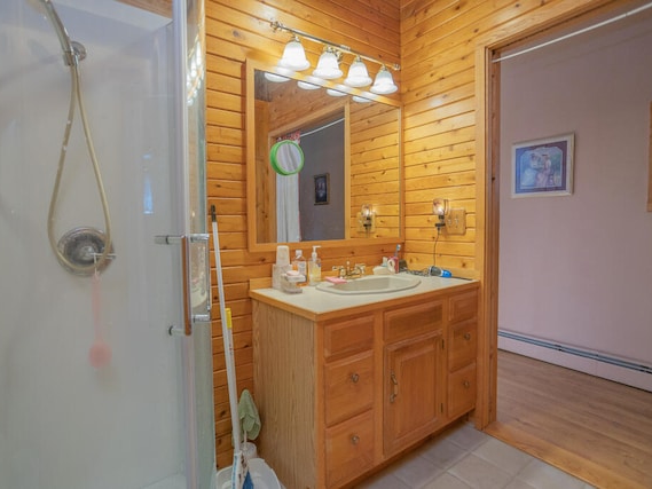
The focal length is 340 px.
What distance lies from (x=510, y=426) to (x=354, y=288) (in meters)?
1.23

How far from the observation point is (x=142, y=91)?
49.9 inches

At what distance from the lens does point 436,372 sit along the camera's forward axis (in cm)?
184

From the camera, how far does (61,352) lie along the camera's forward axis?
1.21 meters

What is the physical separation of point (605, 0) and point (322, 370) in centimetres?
204

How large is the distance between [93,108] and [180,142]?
19.5 inches

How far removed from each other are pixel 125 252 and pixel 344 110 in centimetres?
148

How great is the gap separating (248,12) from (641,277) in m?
3.00

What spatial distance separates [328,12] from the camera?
6.75ft

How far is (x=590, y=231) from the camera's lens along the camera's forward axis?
2.67 metres

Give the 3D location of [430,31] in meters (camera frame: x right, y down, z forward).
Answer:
(0.67, -1.38, 2.26)

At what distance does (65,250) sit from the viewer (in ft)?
3.98

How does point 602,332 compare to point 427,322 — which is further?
point 602,332

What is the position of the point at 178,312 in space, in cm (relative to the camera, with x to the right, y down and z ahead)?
(-50, 23, 115)

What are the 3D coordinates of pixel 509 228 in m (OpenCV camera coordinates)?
(1.64, -0.14, 3.16)

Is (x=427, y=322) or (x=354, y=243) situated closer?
(x=427, y=322)

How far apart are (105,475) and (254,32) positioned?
6.84ft

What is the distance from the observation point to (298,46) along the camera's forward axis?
1.78 m

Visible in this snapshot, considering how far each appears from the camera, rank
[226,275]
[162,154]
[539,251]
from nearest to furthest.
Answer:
[162,154] → [226,275] → [539,251]

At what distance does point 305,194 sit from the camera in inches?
77.2

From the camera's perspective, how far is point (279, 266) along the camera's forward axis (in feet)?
5.84

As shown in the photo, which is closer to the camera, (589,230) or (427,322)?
(427,322)

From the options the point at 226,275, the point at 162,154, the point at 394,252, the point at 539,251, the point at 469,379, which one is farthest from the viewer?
the point at 539,251
